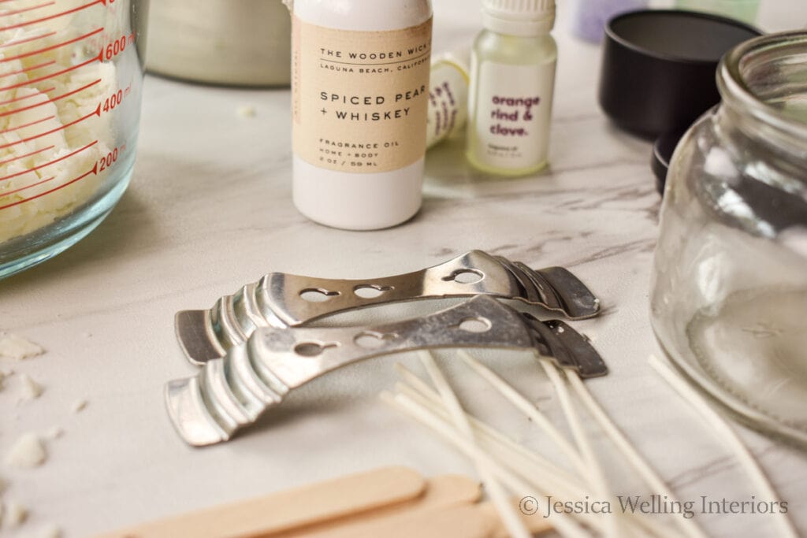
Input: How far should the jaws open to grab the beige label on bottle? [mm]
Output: approx. 40 millimeters
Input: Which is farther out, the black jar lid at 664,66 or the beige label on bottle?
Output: the black jar lid
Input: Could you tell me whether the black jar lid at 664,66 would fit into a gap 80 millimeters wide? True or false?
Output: true
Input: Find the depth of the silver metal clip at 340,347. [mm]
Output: approx. 343 millimeters
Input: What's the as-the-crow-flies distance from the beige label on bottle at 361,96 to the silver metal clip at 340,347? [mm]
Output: approx. 87 millimeters
